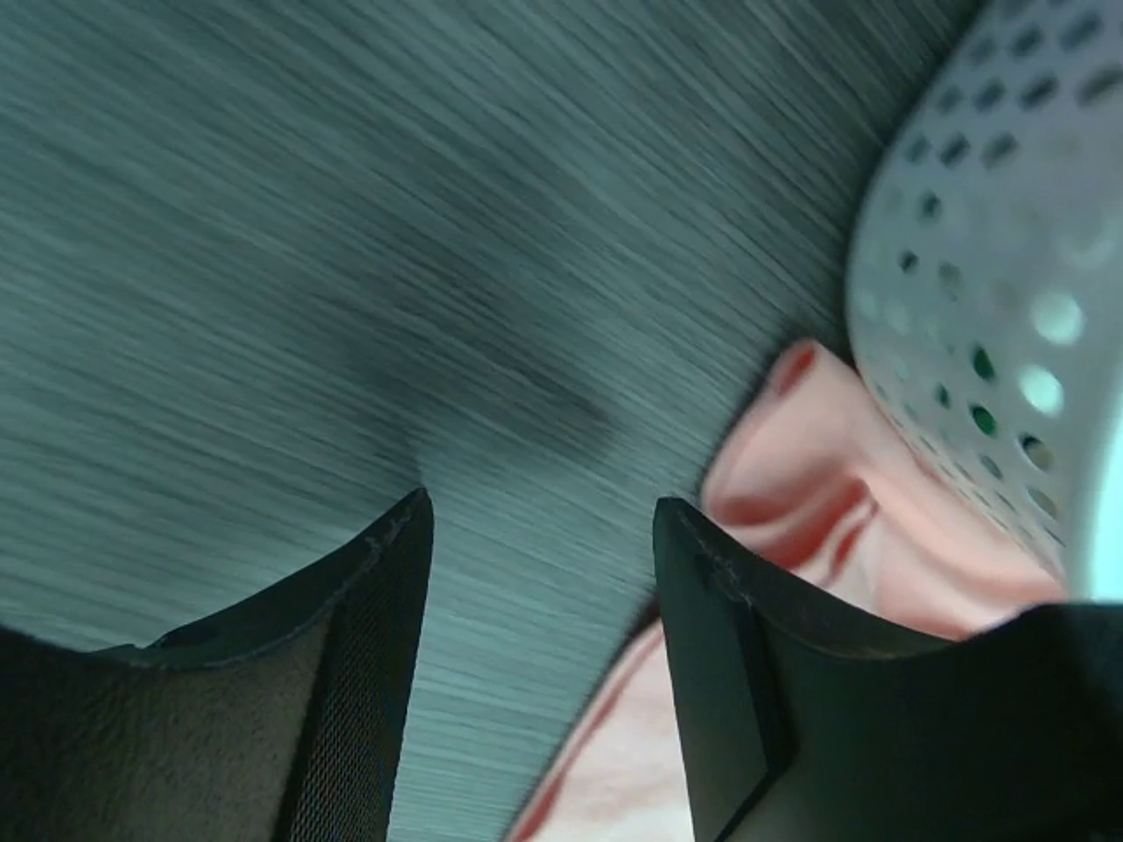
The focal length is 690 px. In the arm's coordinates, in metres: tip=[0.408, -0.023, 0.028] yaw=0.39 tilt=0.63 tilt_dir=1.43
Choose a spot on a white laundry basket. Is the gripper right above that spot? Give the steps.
White laundry basket: at (985, 307)
Where the gripper would land: (528, 484)
Offset right in the image ~ 0.065 m
Offset up in the image ~ 0.047 m
Image right, in the arm's axes = (cos(yaw), sin(yaw)) = (cos(0.39), sin(0.39)) = (0.925, 0.380)
Image up, in the arm's axes = (-sin(yaw), cos(yaw)) = (-0.380, 0.925)
Move = offset right * image right + offset up * image up = 0.065 * (0.925, 0.380) + 0.047 * (-0.380, 0.925) = (0.042, 0.068) m
Target = tip + move = (0.408, -0.023) + (0.042, 0.068) = (0.450, 0.045) m
Distance to move = sqrt(0.042**2 + 0.068**2) = 0.080 m
Lined up (within 0.02 m)? 0.080 >= 0.02, so no
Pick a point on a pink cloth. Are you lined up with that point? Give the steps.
Pink cloth: at (816, 486)
Where the gripper would land: (528, 484)
Offset right in the image ~ 0.078 m
Offset up in the image ~ -0.010 m
Image right, in the arm's axes = (cos(yaw), sin(yaw)) = (cos(0.39), sin(0.39)) = (0.925, 0.380)
Image up, in the arm's axes = (-sin(yaw), cos(yaw)) = (-0.380, 0.925)
Move = offset right * image right + offset up * image up = 0.078 * (0.925, 0.380) + (-0.010) * (-0.380, 0.925) = (0.076, 0.020) m
Target = tip + move = (0.408, -0.023) + (0.076, 0.020) = (0.484, -0.003) m
Distance to move = sqrt(0.076**2 + 0.020**2) = 0.079 m
Lined up (within 0.02 m)? 0.079 >= 0.02, so no
